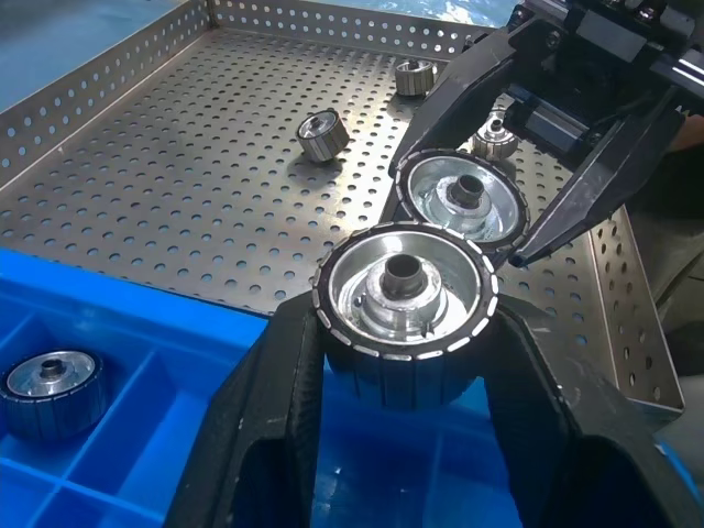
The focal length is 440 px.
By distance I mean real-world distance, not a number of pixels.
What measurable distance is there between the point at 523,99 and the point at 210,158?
0.251 m

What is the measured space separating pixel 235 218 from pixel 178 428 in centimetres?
15.1

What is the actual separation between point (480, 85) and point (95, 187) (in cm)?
28.5

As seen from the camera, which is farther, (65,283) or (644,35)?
(65,283)

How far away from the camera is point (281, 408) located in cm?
6.7

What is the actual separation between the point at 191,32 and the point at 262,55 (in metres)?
0.092

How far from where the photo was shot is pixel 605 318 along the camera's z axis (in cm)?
24.7

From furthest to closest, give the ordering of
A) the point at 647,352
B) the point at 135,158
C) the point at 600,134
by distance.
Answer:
1. the point at 135,158
2. the point at 647,352
3. the point at 600,134

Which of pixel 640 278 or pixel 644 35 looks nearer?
pixel 644 35

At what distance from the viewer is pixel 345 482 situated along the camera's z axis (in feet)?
0.559

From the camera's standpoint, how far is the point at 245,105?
0.402m

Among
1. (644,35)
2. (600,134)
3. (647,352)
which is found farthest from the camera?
(647,352)

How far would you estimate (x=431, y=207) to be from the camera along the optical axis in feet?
0.405

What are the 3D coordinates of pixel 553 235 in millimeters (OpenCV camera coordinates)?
(56, -9, 121)

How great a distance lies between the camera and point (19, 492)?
155 millimetres

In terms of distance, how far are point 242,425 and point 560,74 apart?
160 millimetres

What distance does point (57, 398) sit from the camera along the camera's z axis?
16.1 cm

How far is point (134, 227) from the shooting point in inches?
11.24

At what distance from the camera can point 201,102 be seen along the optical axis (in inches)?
15.76

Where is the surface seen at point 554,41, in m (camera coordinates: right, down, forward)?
(0.071, -0.080, 0.149)

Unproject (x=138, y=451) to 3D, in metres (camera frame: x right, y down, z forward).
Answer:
(-0.086, 0.073, 0.170)

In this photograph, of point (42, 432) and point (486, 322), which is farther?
point (42, 432)
